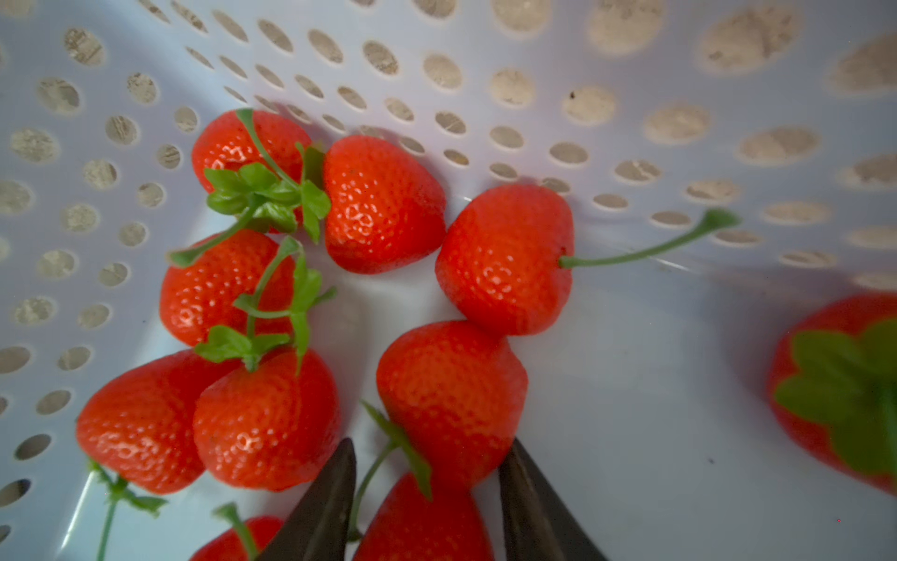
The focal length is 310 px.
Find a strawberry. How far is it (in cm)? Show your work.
Pixel: (384, 228)
Edge pixels: (333, 205), (445, 202)
Span in pixels = √((445 − 333)² + (205 − 202)²) = 112 px
Physical span ≈ 3.3 cm
Distance from the camera = focal length × physical span / span in pixels = 310 × 3.3 / 112 = 9.1 cm
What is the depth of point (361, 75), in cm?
7.6
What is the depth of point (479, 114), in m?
0.07
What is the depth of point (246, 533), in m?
0.09
